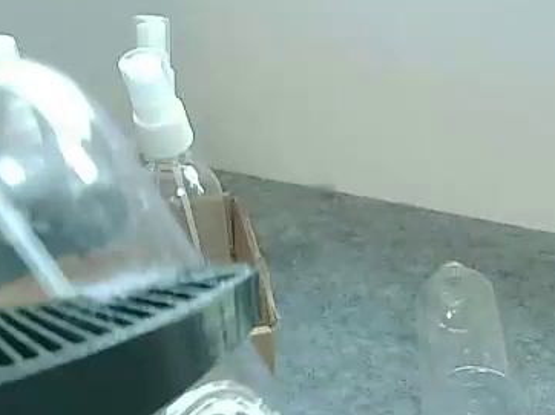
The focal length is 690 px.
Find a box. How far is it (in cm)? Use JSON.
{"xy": [227, 238], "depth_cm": 35.8}
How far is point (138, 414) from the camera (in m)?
0.101
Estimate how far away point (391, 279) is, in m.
0.407
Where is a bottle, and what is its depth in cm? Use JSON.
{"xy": [465, 375], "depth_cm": 33.0}
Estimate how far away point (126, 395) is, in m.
0.099
